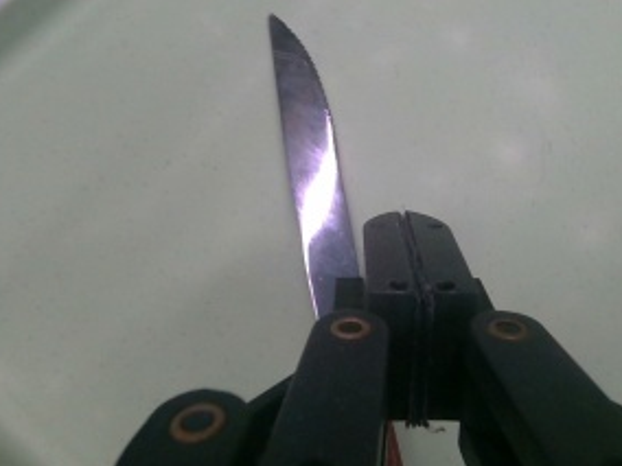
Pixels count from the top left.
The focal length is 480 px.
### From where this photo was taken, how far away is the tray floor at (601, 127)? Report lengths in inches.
5.6

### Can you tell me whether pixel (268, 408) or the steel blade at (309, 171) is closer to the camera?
pixel (268, 408)

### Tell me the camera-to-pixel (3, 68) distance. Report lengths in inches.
5.9

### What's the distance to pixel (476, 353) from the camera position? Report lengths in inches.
2.6

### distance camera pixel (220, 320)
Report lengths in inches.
5.1

